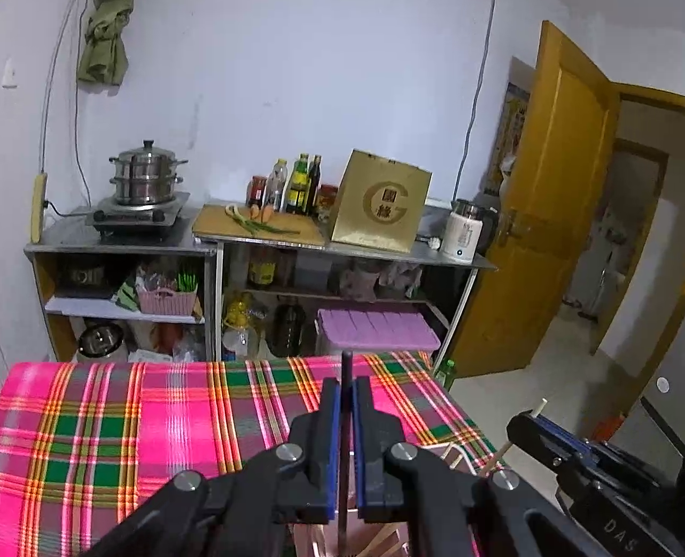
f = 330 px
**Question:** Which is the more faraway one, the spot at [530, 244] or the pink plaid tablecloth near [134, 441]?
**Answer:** The spot at [530, 244].

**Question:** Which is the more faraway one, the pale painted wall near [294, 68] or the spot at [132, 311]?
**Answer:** The pale painted wall near [294, 68].

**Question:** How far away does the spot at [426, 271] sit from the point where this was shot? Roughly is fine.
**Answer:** Roughly 170 cm.

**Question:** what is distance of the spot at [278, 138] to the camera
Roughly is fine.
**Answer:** Roughly 131 cm.

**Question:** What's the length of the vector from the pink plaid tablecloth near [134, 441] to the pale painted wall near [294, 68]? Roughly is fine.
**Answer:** Roughly 141 cm.

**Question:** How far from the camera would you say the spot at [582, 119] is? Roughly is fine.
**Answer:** Roughly 120 cm.

